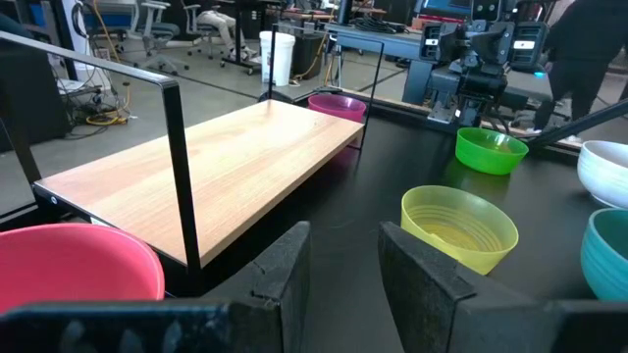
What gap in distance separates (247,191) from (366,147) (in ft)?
1.01

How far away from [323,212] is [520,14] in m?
0.43

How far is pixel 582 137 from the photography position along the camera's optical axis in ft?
2.23

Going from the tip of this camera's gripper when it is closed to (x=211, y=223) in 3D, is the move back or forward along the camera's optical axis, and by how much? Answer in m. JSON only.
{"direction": "forward", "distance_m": 0.173}

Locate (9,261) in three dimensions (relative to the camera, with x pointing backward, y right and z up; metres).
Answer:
(-0.193, -0.189, -0.051)

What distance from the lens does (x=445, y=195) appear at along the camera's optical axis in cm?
38.5

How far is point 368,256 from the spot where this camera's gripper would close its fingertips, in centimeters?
23.6

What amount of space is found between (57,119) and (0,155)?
1.273ft

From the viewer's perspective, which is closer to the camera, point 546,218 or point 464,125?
point 546,218

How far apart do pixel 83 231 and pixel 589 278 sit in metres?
0.42

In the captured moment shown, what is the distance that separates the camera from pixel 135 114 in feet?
8.47

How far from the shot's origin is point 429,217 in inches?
15.19

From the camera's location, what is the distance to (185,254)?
0.24m

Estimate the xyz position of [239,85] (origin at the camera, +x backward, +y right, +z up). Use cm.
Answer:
(-364.3, -88.3, 107.2)

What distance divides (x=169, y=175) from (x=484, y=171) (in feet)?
1.62

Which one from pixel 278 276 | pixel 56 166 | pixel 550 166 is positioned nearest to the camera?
pixel 278 276

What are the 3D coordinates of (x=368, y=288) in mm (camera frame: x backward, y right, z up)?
(-296, 48, -102)

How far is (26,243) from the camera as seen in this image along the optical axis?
0.20 meters

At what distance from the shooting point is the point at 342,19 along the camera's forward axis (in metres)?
1.23

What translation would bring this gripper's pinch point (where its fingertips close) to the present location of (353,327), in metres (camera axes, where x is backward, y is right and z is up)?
(-0.150, 0.020, -0.103)

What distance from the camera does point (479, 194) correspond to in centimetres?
48.0

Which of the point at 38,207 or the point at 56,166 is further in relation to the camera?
the point at 56,166

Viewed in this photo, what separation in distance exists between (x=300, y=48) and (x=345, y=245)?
4017 mm

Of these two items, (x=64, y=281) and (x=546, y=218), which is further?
(x=546, y=218)

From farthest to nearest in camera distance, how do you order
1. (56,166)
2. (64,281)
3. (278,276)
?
(56,166), (64,281), (278,276)

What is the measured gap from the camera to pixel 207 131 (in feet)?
1.49

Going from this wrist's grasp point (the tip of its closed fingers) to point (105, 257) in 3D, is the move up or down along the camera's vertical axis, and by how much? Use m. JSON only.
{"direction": "down", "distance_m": 0.032}
